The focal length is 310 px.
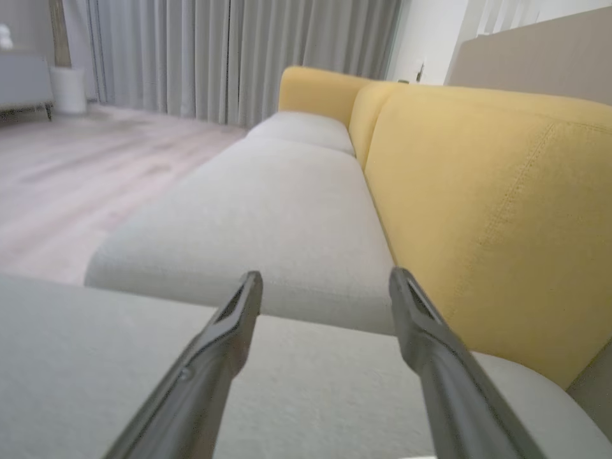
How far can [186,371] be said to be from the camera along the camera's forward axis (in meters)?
0.068

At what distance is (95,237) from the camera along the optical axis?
3.851 ft

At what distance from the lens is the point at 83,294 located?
377 mm

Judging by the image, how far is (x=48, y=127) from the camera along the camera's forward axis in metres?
2.389

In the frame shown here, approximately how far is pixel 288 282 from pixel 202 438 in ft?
1.511

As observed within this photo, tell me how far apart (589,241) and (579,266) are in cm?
3.6

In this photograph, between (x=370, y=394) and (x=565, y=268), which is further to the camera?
(x=565, y=268)

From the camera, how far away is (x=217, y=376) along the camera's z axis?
0.227 feet

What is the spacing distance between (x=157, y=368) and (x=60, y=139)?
249.5 cm

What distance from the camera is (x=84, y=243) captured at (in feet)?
3.700

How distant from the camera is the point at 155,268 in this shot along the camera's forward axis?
518 mm

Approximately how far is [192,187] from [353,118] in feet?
5.820

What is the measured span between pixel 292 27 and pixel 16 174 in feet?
8.573

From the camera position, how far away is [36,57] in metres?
2.295

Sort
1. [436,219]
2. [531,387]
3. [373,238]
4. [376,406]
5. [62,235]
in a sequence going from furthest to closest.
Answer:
[62,235], [373,238], [436,219], [531,387], [376,406]

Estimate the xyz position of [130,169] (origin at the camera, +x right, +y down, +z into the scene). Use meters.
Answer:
(-0.991, -0.337, 1.851)

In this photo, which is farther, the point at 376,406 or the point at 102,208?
the point at 102,208

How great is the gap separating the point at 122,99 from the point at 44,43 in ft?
2.651

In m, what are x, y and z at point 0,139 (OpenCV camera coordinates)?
(-1.884, -0.558, 2.006)

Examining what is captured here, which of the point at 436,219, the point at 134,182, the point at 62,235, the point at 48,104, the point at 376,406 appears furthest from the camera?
the point at 48,104

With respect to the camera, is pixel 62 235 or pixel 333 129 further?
pixel 333 129

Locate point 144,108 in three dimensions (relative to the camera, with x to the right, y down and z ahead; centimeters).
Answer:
(-169.9, -127.3, 348.7)

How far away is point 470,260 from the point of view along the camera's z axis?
440 millimetres
